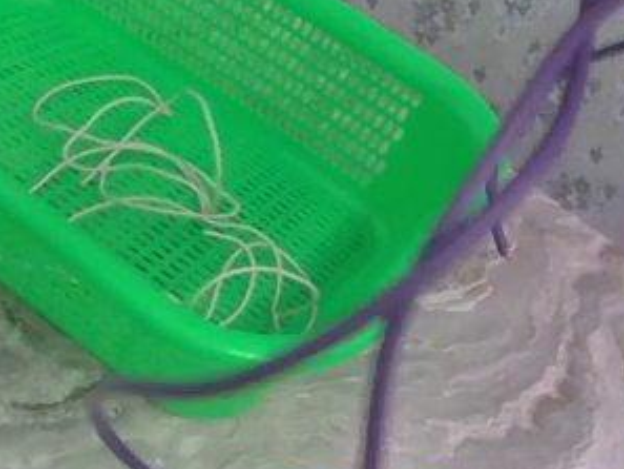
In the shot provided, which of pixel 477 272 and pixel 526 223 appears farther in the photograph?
pixel 526 223

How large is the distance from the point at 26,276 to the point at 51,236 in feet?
0.242

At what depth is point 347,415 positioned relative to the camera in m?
0.404

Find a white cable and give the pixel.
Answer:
[173,194]

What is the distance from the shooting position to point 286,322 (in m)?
0.424

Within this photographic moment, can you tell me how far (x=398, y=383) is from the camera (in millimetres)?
428

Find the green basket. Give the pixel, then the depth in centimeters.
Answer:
(246, 49), 51.7 centimeters

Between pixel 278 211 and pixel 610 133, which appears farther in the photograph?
pixel 610 133

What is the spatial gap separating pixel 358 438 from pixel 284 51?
9.42 inches

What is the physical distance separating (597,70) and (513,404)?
0.296 meters

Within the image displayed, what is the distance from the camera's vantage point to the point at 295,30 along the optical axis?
0.497 metres

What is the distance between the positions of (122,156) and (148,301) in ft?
0.658

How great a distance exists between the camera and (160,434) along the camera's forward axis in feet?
1.200

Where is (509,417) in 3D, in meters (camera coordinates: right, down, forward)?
(0.105, 0.097, 0.436)

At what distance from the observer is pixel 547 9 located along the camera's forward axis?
0.619 meters

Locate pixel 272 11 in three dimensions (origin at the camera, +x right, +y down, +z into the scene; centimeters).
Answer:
(-2.4, -13.5, 50.0)

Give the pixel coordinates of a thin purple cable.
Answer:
(404,301)

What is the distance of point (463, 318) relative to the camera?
0.479m

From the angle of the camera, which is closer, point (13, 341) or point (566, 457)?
point (13, 341)

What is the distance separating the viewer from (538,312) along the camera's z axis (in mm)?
504
